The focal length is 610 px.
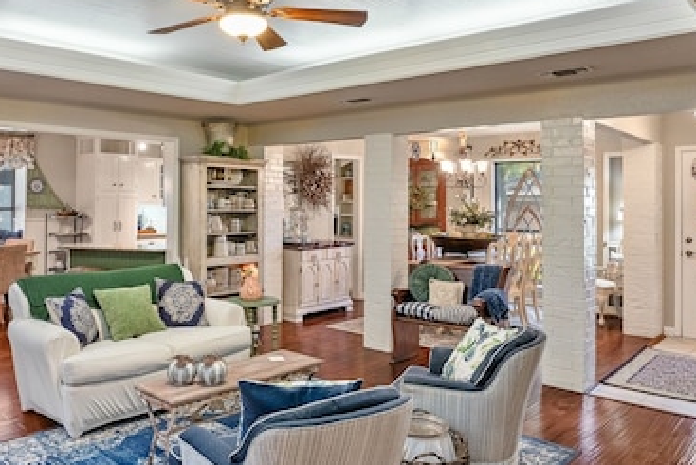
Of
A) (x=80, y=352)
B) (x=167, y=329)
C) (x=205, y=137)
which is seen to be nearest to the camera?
(x=80, y=352)

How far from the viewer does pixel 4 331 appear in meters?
6.35

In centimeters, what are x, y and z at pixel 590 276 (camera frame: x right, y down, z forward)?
(188, 34, 511)

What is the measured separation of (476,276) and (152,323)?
306cm

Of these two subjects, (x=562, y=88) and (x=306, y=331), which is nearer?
(x=562, y=88)

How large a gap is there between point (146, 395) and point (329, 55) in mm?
3228

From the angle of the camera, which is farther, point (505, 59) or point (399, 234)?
point (399, 234)

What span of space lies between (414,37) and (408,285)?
2.36 meters

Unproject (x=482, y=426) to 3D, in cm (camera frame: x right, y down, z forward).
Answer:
(63, 92, 304)

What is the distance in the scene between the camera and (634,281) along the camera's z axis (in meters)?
7.13

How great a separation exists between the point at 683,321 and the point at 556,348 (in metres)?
2.74

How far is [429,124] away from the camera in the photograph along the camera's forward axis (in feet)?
18.8

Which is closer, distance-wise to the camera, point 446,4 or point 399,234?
point 446,4

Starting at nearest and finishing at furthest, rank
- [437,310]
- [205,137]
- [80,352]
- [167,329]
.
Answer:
1. [80,352]
2. [167,329]
3. [437,310]
4. [205,137]

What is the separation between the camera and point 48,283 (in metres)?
4.04

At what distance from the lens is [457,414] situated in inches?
121

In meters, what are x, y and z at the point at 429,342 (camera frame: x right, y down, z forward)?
(0.83, 1.17, 6.66)

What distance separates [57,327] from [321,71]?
112 inches

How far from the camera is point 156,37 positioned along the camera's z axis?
4343 mm

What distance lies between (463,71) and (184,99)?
2489 mm

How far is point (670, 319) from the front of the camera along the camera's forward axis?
713 centimetres

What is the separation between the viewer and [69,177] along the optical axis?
29.7 feet

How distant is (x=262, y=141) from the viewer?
7.13 meters
